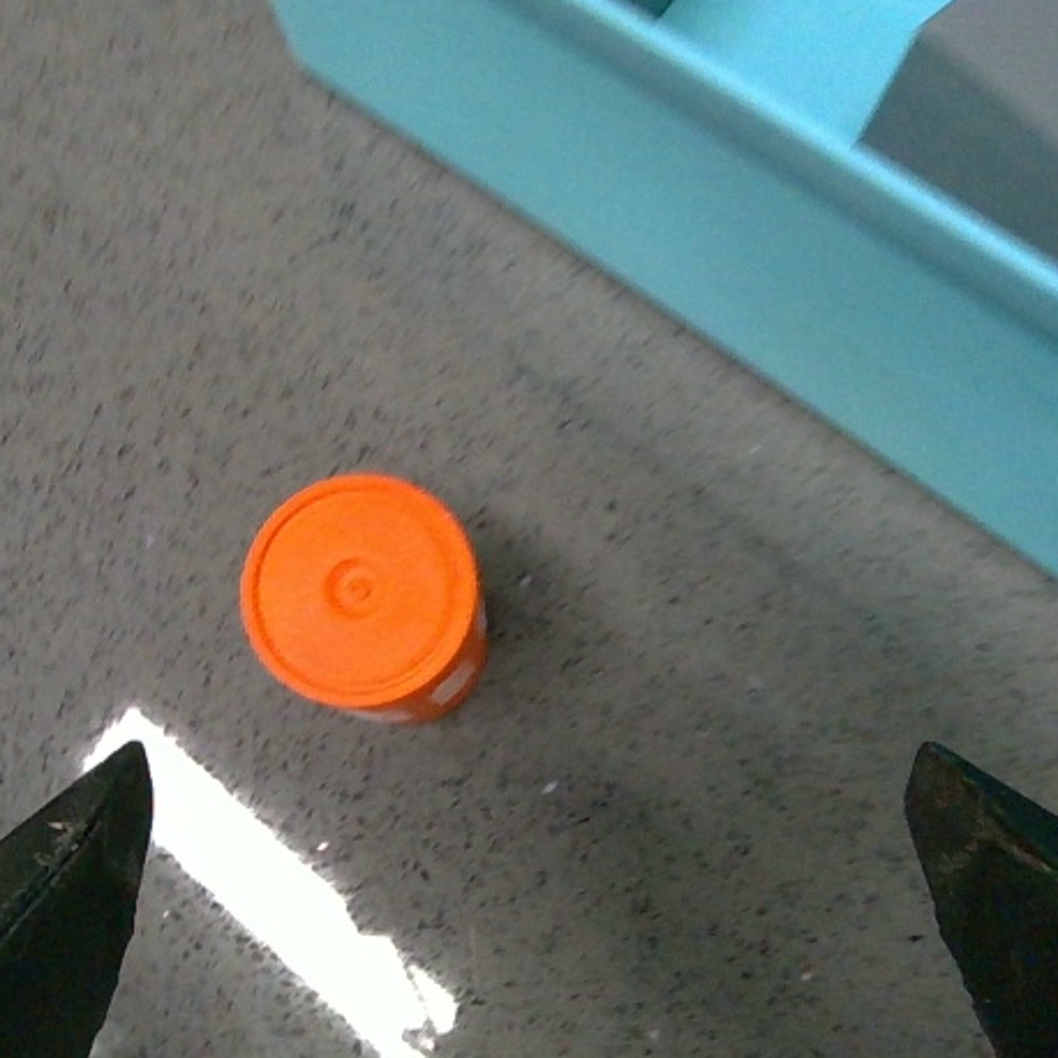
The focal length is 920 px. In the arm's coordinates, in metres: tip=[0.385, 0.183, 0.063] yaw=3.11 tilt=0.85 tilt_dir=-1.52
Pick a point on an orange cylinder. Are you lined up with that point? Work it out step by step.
Orange cylinder: at (363, 597)
Going straight down, the gripper lands at: (506, 824)
Error right in the image ≈ -0.026 m
Error up in the image ≈ 0.038 m
Image right, in the arm's axes = (cos(yaw), sin(yaw)) = (cos(3.11), sin(3.11)) = (-1.000, 0.032)
Image up, in the arm's axes = (-sin(yaw), cos(yaw)) = (-0.032, -1.000)
Move = error right × image right + error up × image up = -0.026 × (-1.000, 0.032) + 0.038 × (-0.032, -1.000) = (0.025, -0.039) m
Goal = tip + move = (0.385, 0.183) + (0.025, -0.039) = (0.410, 0.144) m
Length of the move = √(0.025² + (-0.039)²) = 0.046 m
Lined up (within 0.02 m)? 0.046 ≥ 0.02, so no
